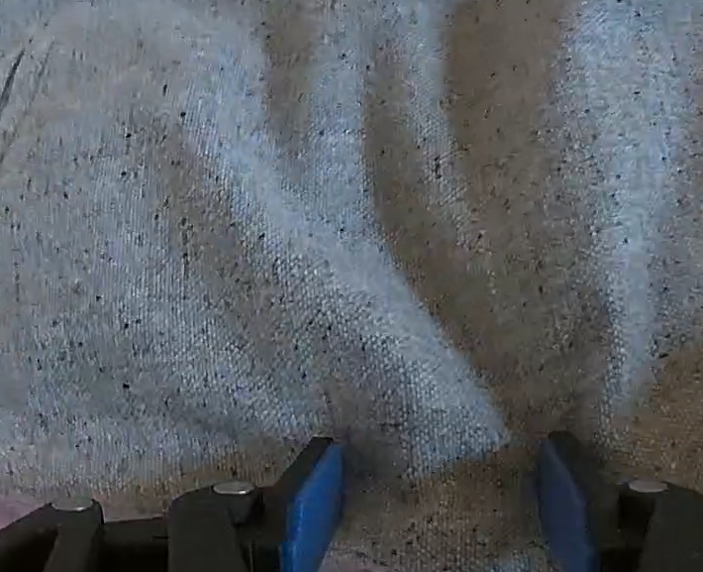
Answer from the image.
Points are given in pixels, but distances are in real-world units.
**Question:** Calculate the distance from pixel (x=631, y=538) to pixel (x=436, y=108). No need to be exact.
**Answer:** about 12 centimetres

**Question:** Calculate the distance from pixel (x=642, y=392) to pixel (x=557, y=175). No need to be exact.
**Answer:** about 5 centimetres

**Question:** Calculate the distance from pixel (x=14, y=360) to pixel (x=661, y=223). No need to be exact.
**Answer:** about 15 centimetres

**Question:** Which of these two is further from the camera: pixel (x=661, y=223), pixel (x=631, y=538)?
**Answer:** pixel (x=661, y=223)

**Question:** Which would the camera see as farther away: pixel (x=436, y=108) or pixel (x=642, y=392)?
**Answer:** pixel (x=436, y=108)

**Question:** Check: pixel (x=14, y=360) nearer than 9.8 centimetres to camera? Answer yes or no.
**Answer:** no

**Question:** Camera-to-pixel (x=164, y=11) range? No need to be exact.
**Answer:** about 21 centimetres

